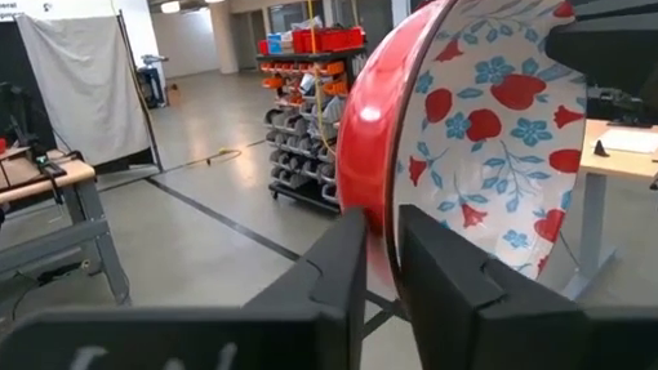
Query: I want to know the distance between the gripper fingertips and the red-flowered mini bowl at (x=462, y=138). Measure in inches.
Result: 2.8 inches
